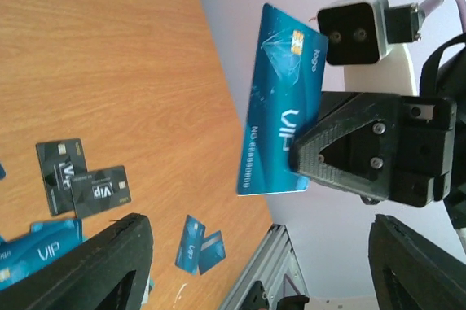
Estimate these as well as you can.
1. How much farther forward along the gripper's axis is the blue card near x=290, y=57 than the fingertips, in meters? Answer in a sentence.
The gripper's remaining advance to be level with the blue card near x=290, y=57 is 0.081 meters.
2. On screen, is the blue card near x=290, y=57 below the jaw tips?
No.
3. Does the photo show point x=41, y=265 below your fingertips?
Yes.
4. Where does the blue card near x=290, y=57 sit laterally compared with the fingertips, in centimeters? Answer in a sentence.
The lateral move that lines the hand up with the blue card near x=290, y=57 is 1.4 centimeters to the right.
